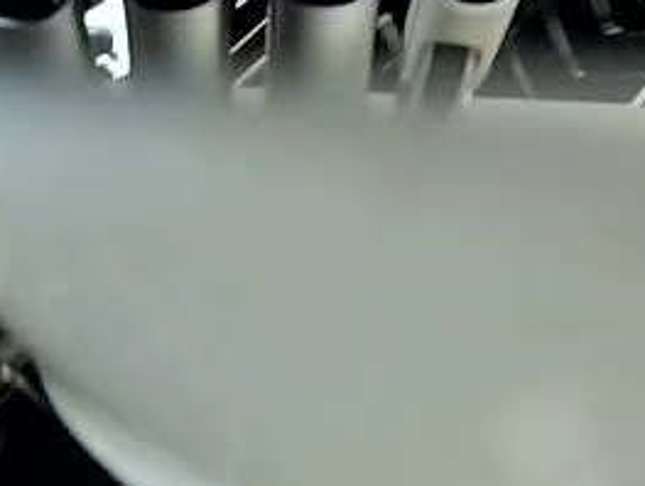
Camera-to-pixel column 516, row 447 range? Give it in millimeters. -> 89
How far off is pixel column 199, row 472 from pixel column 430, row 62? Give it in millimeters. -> 69
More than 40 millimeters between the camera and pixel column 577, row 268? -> yes
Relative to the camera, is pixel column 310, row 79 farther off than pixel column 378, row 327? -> yes
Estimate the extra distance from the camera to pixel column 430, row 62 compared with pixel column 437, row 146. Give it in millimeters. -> 42
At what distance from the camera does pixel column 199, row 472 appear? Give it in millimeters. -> 103
